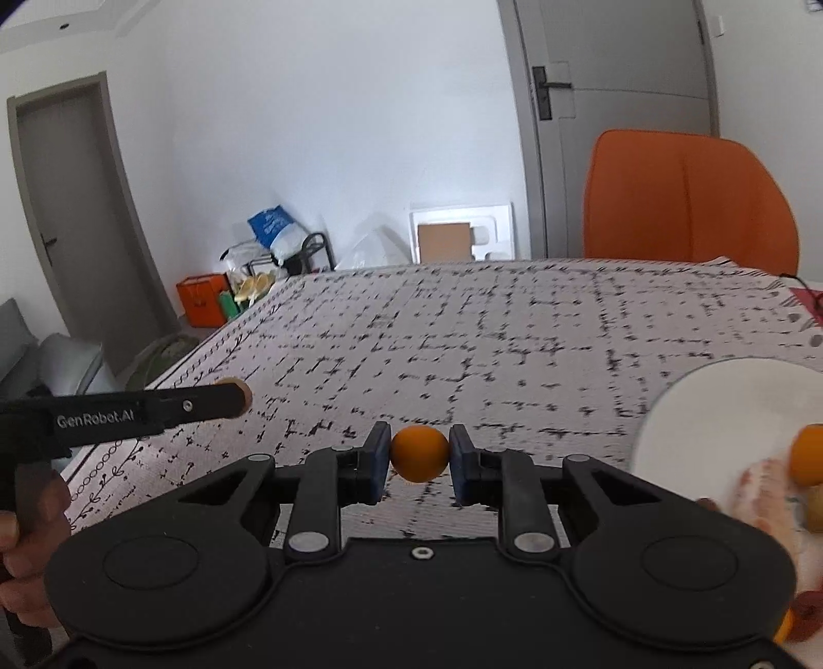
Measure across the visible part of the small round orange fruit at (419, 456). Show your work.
Physical span ≈ 1.9 cm
Edges: (419, 424), (419, 482)
Span in pixels = 482 - 424 = 58 px
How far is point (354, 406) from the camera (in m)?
0.27
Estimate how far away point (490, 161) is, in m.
1.48
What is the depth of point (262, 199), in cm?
188.0
